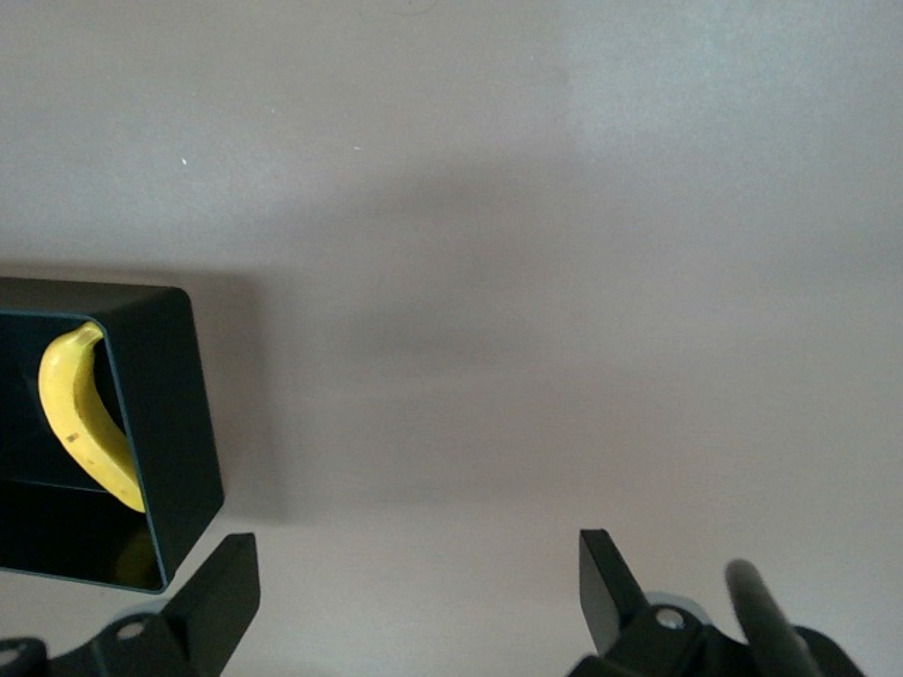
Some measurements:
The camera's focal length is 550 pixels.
Q1. If the camera image were accidentally flipped horizontally once, which side of the gripper would the banana @ column 81, row 425 be on, left or right?
A1. right

Q2. Swinging the camera left or right: which one points it more at the box @ column 177, row 425?
A2. left

